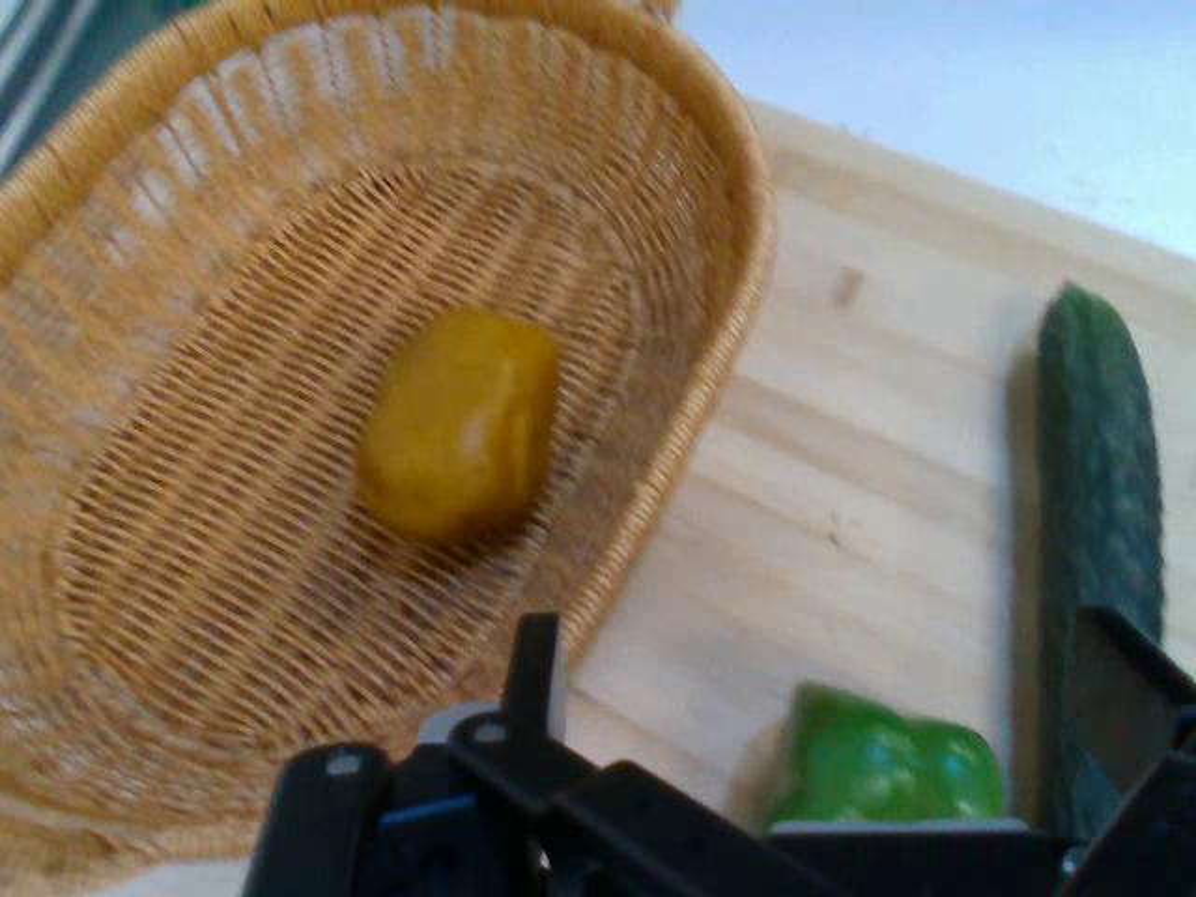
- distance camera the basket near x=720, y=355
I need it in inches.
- In camera coordinates, the basket near x=720, y=355 has a depth of 14.0 inches.
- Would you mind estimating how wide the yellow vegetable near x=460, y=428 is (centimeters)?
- The yellow vegetable near x=460, y=428 is approximately 6.2 centimeters in width.
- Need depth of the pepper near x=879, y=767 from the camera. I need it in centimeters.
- The camera is separated from the pepper near x=879, y=767 by 31.6 centimeters.
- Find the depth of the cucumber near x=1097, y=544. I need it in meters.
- Relative to the camera, the cucumber near x=1097, y=544 sits at a depth of 0.364 meters.
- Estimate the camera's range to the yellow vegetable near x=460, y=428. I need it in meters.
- The estimated depth of the yellow vegetable near x=460, y=428 from the camera is 0.366 meters.
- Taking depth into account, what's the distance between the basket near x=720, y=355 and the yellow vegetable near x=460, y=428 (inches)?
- The real-world distance between the basket near x=720, y=355 and the yellow vegetable near x=460, y=428 is approximately 3.4 inches.
